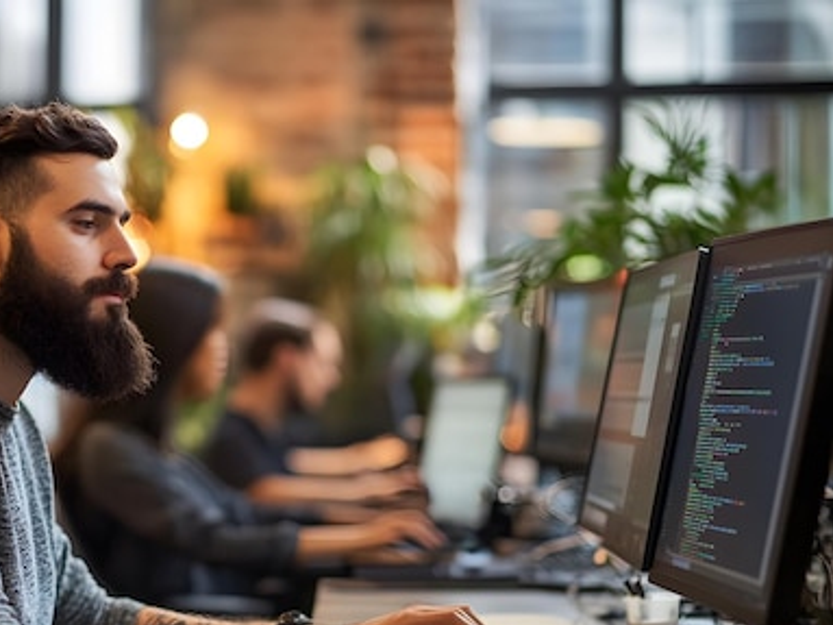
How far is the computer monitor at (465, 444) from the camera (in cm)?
459.4
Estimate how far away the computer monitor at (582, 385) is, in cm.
359.0
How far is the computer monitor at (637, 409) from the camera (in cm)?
213.1
